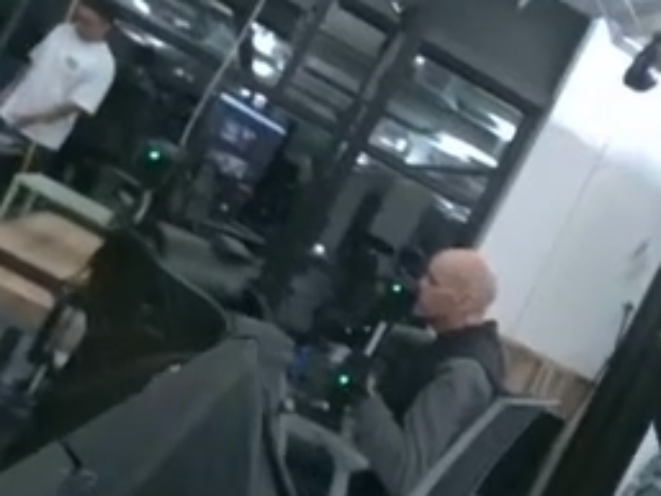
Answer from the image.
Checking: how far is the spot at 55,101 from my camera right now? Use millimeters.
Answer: Approx. 4049 millimeters.
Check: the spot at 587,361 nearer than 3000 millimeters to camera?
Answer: Nope.
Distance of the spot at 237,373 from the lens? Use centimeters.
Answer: Approx. 9.3 centimeters.
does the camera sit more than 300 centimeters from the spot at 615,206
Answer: Yep.
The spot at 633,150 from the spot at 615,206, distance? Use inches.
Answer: Approx. 13.0 inches.
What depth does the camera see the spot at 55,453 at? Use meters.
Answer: Approx. 0.073 meters.
